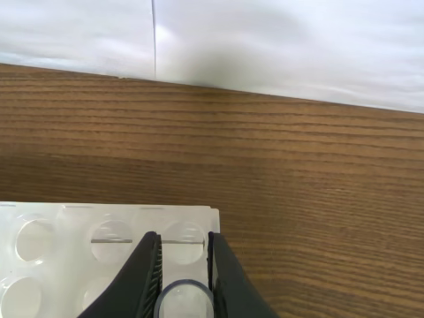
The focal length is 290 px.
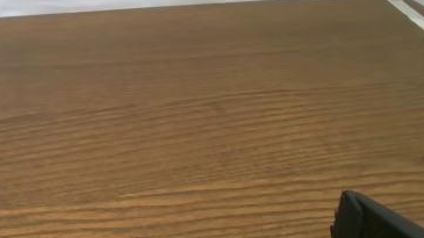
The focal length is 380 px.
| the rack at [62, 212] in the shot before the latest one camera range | 4.6 in |
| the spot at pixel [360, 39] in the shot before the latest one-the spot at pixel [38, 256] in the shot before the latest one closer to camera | the spot at pixel [38, 256] in the shot before the latest one |
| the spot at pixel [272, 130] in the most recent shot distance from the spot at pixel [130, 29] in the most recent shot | 10.6 in |
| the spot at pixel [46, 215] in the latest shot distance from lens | 10.8 in |
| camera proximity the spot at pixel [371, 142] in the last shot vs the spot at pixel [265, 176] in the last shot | the spot at pixel [265, 176] in the last shot |
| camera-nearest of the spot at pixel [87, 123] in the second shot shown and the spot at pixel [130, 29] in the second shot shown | the spot at pixel [87, 123] in the second shot shown |
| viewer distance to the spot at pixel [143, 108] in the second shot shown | 15.4 in |
